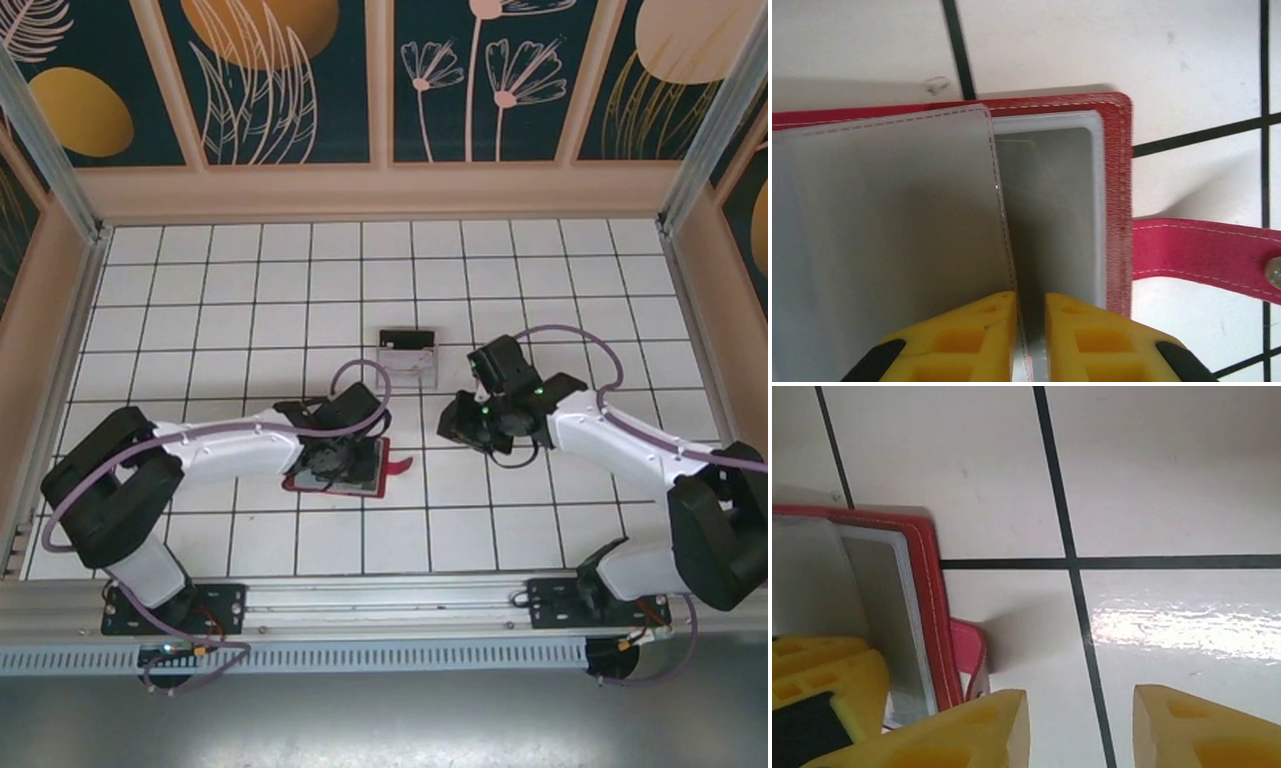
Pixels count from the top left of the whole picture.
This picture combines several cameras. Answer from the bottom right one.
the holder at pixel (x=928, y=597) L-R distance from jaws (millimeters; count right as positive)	-55
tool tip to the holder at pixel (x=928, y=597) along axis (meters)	0.094
